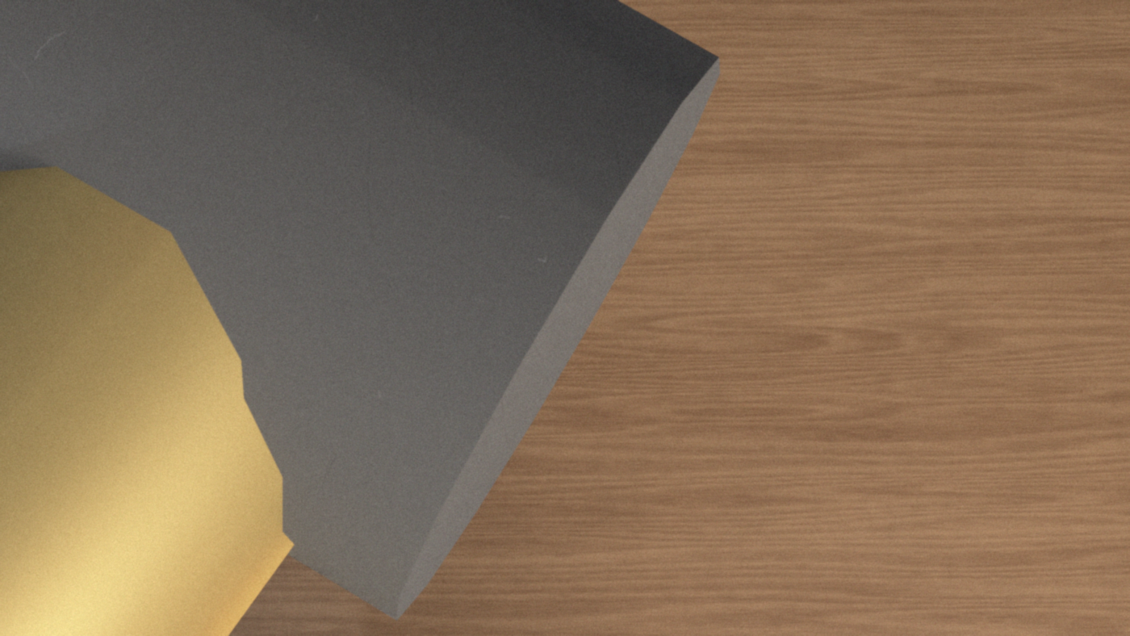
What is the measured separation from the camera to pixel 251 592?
6.78 inches

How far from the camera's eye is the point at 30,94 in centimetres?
15.6

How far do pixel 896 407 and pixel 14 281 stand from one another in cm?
142.3

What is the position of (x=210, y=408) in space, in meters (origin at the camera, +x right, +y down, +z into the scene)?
(-0.039, 0.010, 0.156)

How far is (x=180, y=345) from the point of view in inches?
6.12

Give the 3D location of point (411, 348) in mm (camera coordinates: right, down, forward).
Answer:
(-16, 3, 154)

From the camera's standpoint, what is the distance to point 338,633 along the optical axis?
1475 mm

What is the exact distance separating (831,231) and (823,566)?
355mm

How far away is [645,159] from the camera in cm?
15.9

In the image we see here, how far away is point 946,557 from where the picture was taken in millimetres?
1490

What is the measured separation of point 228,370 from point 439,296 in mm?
26

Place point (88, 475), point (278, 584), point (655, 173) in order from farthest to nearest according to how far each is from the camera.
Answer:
1. point (278, 584)
2. point (655, 173)
3. point (88, 475)

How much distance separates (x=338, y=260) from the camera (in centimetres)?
15.3

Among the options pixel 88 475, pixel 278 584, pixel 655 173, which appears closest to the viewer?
pixel 88 475

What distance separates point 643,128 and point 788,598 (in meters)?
1.38

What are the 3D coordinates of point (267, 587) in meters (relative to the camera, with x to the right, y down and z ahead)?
(-0.308, 0.279, 1.481)

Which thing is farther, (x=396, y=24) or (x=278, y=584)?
(x=278, y=584)

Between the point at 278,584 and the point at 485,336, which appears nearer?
the point at 485,336

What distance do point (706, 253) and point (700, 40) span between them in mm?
237

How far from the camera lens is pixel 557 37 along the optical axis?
0.17 m

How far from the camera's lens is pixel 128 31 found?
0.514 feet

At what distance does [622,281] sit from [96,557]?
4.548 ft

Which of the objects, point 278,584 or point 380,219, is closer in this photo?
point 380,219
